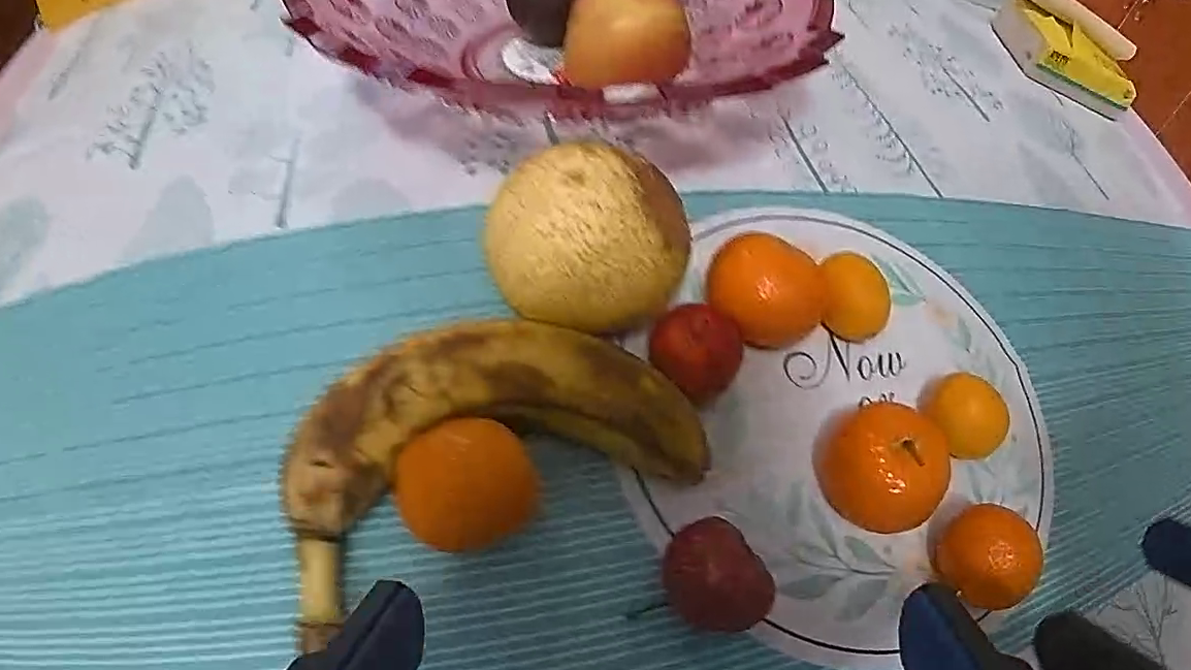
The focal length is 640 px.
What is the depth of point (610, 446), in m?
0.20
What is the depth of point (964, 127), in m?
0.37
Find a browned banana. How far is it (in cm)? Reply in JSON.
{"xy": [493, 389], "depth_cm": 18.5}
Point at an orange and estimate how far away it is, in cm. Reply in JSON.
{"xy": [464, 484], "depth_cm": 16.2}
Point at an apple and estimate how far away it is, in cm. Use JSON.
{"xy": [624, 30], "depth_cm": 23.9}
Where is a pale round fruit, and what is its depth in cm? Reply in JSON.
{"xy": [586, 240], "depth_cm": 17.6}
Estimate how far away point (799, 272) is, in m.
0.22
